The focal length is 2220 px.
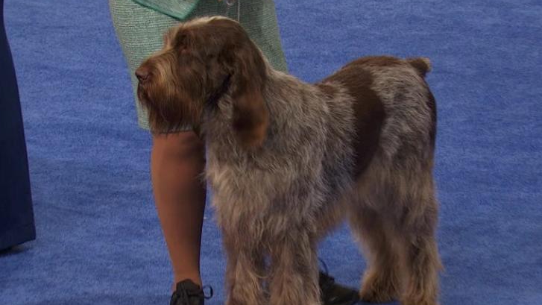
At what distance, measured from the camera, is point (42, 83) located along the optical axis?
35.7 ft

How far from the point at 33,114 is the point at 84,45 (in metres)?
2.07

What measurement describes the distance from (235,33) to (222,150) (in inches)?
13.3

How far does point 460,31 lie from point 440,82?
1558 millimetres

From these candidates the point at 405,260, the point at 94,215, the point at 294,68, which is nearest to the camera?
the point at 405,260

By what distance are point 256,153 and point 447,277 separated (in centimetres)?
177

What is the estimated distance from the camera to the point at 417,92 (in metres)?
6.11

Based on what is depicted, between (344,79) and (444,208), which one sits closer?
(344,79)

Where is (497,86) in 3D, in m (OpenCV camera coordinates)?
(1.10, -0.32, 10.78)

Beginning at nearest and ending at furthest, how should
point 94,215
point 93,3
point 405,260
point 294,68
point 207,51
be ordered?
point 207,51 → point 405,260 → point 94,215 → point 294,68 → point 93,3

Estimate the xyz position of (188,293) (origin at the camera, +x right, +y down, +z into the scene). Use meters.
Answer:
(-0.23, 0.39, 6.08)

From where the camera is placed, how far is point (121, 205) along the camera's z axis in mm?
8101

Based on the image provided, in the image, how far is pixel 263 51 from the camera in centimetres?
615

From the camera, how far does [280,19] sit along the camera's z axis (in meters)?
12.9

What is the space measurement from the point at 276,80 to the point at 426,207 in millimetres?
1008

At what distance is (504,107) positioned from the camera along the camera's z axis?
33.6ft

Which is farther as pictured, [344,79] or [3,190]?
[3,190]

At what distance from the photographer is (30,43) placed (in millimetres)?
12127

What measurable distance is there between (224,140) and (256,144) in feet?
0.43

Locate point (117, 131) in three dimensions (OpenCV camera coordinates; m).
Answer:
(-0.67, -0.09, 9.66)

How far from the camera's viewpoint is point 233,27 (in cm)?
516

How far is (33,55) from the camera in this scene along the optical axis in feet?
38.5

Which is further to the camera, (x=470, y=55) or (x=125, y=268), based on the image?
(x=470, y=55)
